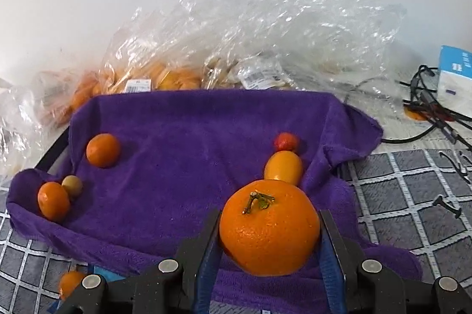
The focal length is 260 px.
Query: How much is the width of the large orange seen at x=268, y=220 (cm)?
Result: ~3.8 cm
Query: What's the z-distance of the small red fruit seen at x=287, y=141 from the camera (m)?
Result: ~0.241 m
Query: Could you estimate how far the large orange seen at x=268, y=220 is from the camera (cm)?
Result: ~9.0 cm
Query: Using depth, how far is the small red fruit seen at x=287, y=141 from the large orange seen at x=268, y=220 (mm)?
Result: ~155 mm
